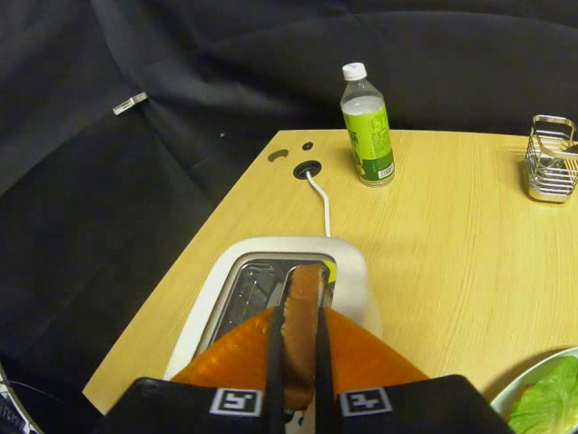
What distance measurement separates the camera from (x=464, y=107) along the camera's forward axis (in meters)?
0.47

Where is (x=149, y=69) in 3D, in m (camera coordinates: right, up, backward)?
(-0.391, 0.450, -0.654)

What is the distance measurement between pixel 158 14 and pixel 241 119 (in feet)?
1.38

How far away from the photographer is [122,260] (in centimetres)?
74.4

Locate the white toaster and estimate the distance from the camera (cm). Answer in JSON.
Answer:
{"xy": [223, 292], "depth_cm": 19.5}

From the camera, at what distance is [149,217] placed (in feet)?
2.62

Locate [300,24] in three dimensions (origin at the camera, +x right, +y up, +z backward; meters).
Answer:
(0.018, 0.428, -0.467)

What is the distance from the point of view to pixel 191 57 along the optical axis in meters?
0.63

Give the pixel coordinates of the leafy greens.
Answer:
[559, 396]

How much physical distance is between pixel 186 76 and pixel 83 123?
12.29 inches

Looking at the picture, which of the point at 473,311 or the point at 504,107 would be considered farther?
the point at 504,107

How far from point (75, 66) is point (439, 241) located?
924 mm

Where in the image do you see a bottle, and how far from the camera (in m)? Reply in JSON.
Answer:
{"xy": [367, 129], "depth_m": 0.386}

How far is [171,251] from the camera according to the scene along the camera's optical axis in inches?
34.05

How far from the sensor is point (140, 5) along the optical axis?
51.6cm

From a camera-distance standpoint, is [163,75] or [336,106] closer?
[336,106]

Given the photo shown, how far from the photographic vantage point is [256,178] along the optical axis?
0.57 meters

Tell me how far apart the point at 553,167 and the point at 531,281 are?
0.19 meters

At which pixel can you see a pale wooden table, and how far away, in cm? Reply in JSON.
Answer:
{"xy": [495, 264], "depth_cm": 28.8}

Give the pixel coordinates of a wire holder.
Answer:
[552,161]

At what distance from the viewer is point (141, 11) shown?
52.8 centimetres

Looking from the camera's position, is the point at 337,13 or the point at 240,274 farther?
the point at 337,13
